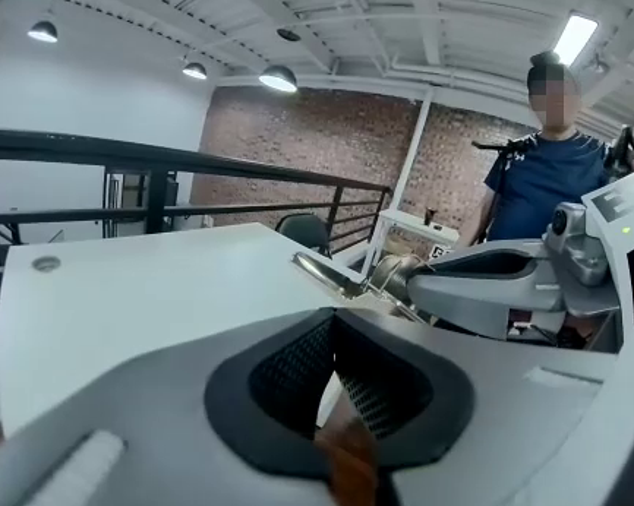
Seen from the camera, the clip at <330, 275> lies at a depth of 0.189 metres.
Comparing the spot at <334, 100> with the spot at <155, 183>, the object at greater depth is the spot at <334, 100>.
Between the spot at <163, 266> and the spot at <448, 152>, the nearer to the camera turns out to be the spot at <163, 266>.
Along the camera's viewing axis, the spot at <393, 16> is 1.240 metres out.
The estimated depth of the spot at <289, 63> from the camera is 3.741 metres.
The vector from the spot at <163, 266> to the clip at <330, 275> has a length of 0.476 metres.
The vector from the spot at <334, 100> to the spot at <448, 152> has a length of 2.221 metres.
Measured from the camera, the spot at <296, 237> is 1.125 metres away.
